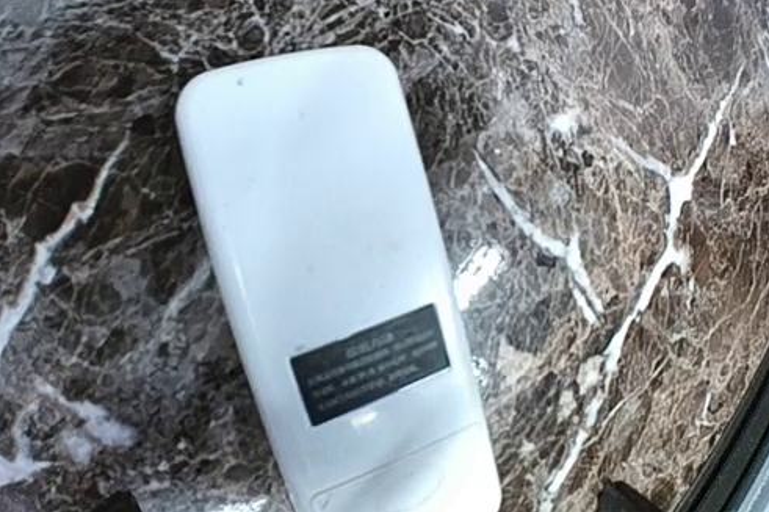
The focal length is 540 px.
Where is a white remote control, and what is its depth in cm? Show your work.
Position in the image: (304, 166)
Opposite edges: (237, 342), (451, 284)
Apparent span = √((451 − 237)² + (342 − 284)²) = 222 px
Real span ≈ 5.2 cm
Distance from the camera = focal length × real span / apparent span = 540 × 5.2 / 222 = 12.6 cm
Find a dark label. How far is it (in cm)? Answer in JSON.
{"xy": [346, 374], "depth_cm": 11.8}
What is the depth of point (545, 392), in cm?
16.1
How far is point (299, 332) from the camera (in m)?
0.115
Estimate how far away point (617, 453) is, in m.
0.173
